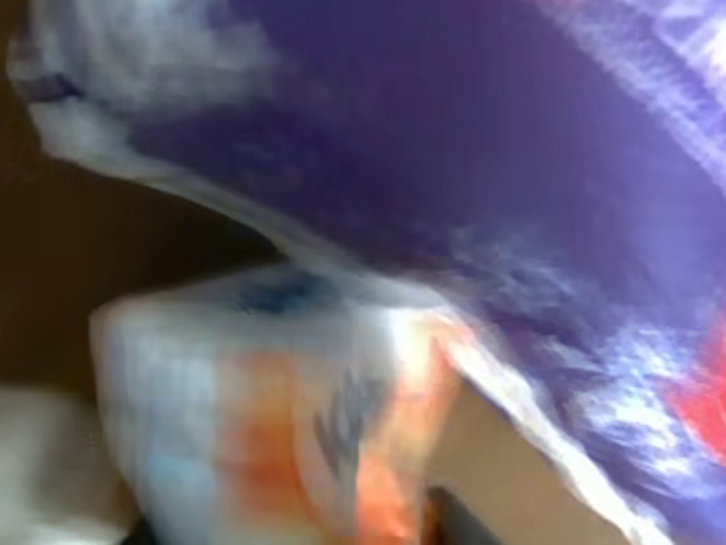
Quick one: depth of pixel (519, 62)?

around 6.0 centimetres

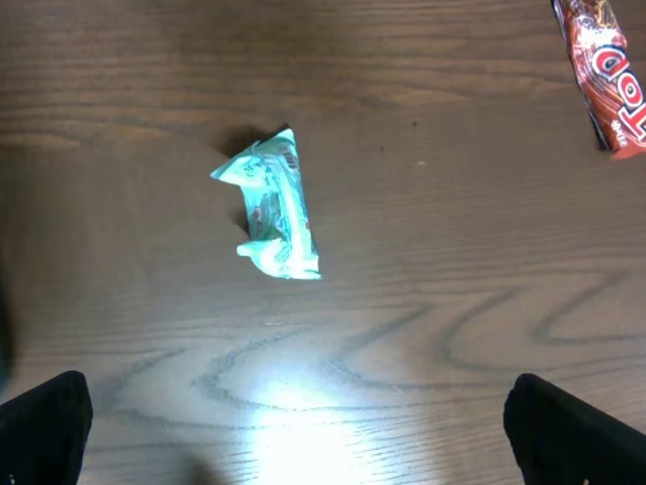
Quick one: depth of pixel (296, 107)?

around 38.1 centimetres

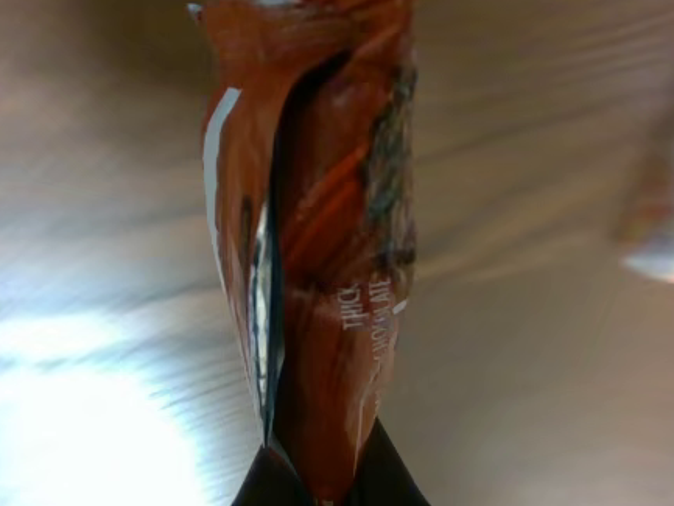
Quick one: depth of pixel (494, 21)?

around 18.7 centimetres

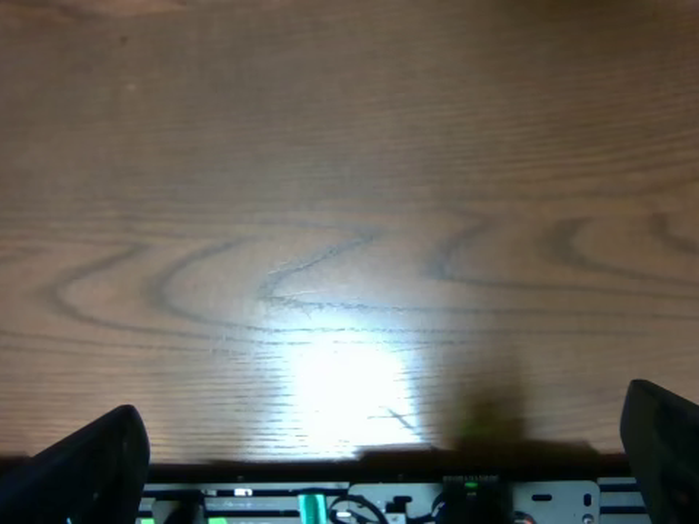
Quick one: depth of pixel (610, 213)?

around 35.2 centimetres

